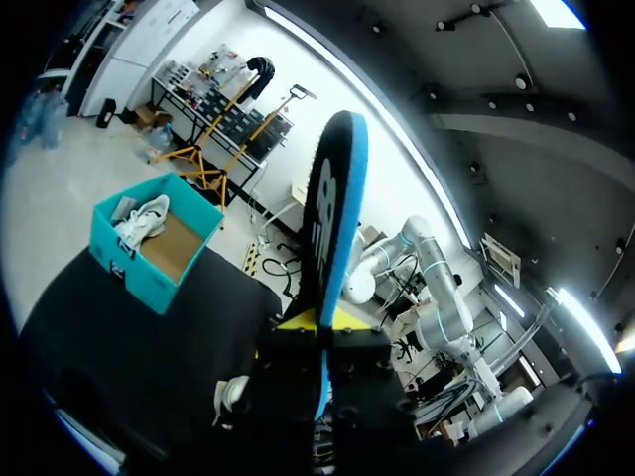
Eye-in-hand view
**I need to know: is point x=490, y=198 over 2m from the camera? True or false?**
True

